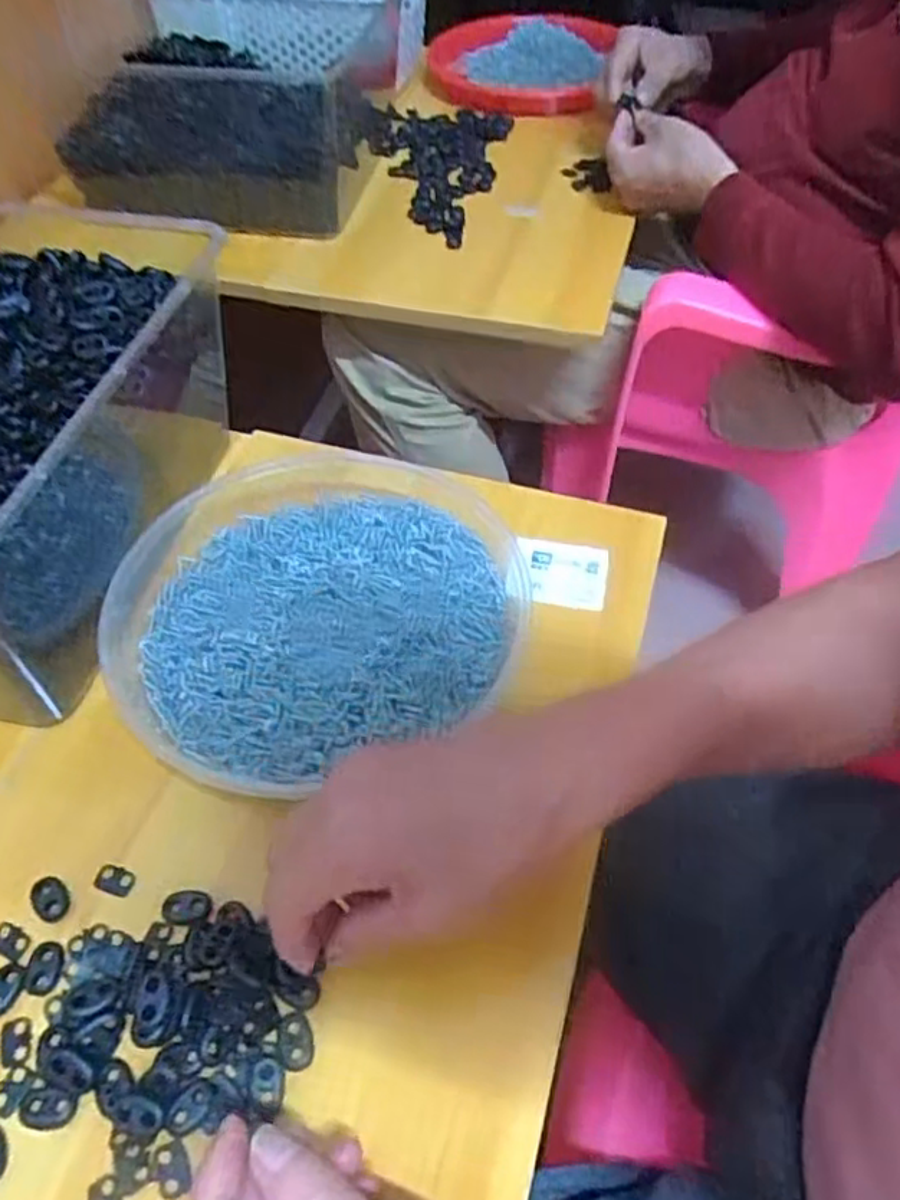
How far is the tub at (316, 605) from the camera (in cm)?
46.5
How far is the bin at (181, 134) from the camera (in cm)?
74.8
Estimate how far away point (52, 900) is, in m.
0.375
